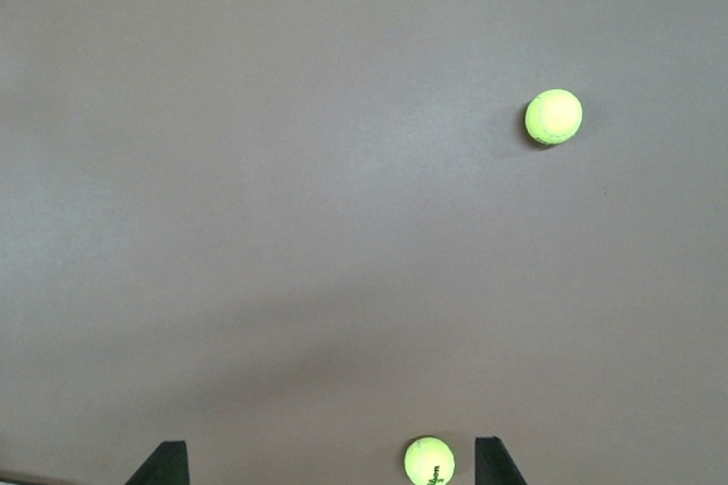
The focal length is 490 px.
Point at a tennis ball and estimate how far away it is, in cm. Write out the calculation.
Pixel: (430, 459)
Edges: (404, 463), (454, 463)
Apparent size = 454 − 404 = 50 px
Physical size ≈ 6.6 cm
Distance = focal length × physical size / apparent size = 490 × 6.6 / 50 = 64.7 cm
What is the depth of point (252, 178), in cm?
64.9
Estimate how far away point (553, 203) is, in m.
0.65
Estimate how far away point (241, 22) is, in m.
0.62
